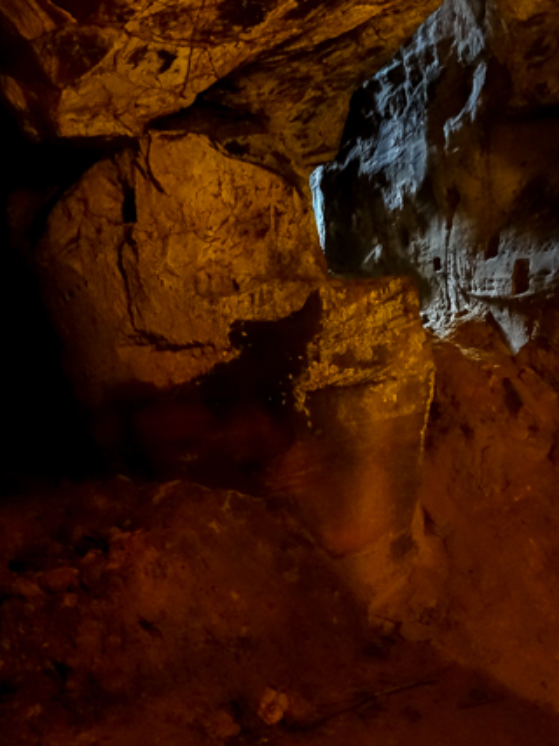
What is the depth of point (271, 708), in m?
2.820
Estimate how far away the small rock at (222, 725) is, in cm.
266.1
